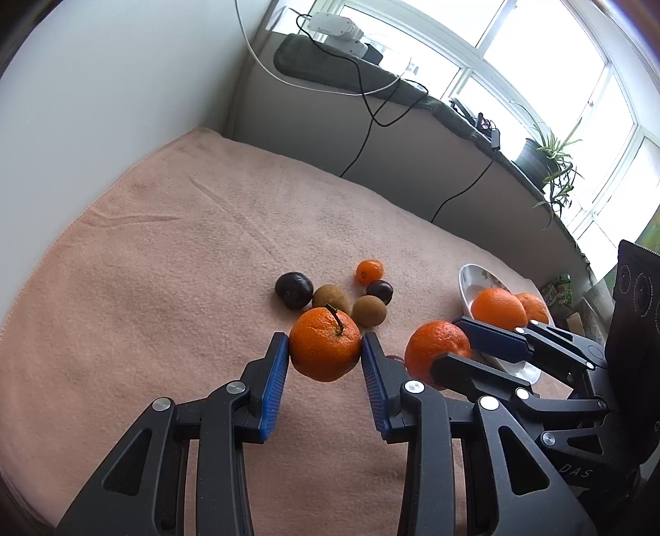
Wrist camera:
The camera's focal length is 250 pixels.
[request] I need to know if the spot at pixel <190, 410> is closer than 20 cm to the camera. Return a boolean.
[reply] True
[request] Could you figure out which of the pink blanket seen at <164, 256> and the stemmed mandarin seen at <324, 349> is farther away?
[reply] It would be the pink blanket.
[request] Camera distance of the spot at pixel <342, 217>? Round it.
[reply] About 29 cm.
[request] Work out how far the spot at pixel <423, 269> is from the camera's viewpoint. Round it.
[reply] Maybe 30 cm.
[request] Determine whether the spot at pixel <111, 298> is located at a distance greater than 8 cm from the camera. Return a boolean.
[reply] True
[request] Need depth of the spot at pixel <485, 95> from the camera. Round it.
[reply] Roughly 87 cm from the viewpoint.
